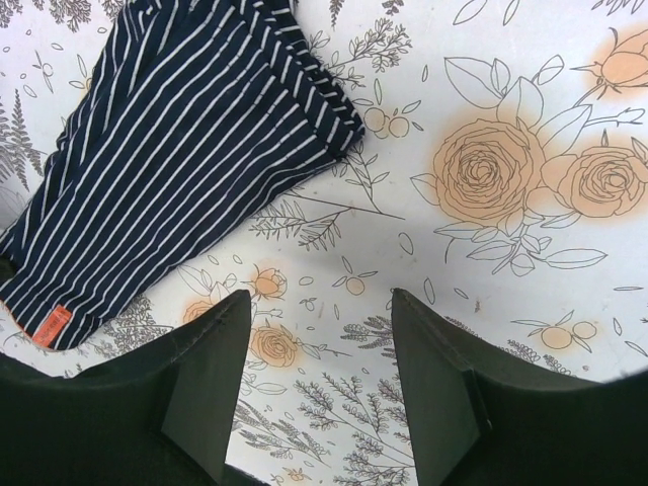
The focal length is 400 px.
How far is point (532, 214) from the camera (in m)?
0.154
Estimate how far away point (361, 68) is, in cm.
15.7
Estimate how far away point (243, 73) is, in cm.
15.4
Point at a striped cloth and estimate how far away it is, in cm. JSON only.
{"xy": [210, 110], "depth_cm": 16.4}
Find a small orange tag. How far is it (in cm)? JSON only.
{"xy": [59, 318], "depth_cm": 23.6}
